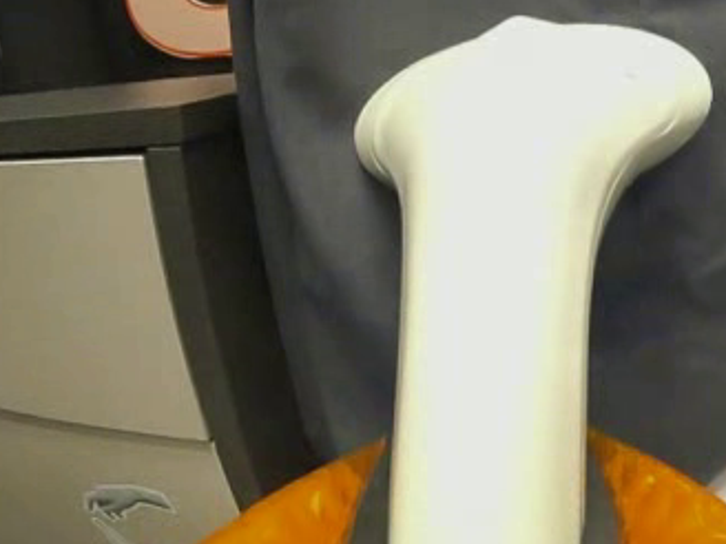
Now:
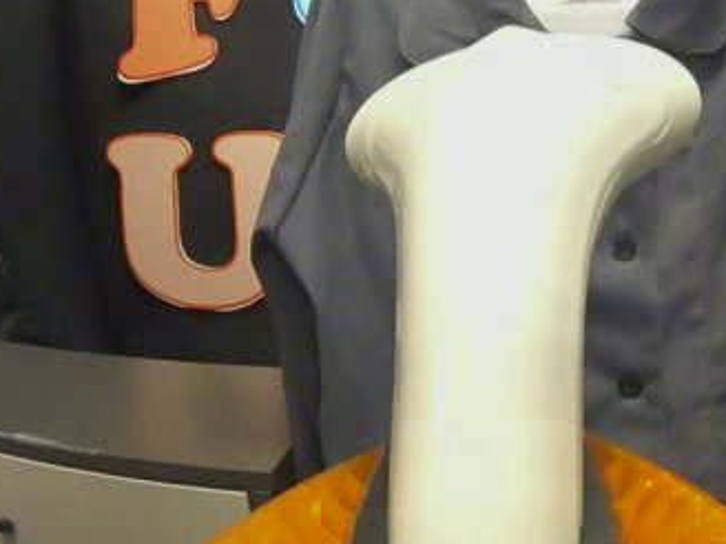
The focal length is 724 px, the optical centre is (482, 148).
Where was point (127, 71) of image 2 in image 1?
out of view
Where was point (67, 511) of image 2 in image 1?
out of view
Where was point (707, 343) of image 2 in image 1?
out of view
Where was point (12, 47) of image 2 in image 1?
out of view
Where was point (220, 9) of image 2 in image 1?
out of view
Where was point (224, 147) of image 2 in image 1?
out of view
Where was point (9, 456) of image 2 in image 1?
out of view
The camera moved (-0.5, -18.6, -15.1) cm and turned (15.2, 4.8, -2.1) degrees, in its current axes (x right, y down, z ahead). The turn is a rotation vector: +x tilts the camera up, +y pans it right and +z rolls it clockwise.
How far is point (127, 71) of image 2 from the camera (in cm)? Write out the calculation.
Same point in image 1: out of view, so can't triangulate
Depth: about 111.3 cm
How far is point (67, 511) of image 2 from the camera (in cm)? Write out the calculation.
Same point in image 1: out of view, so can't triangulate
Depth: about 39.2 cm
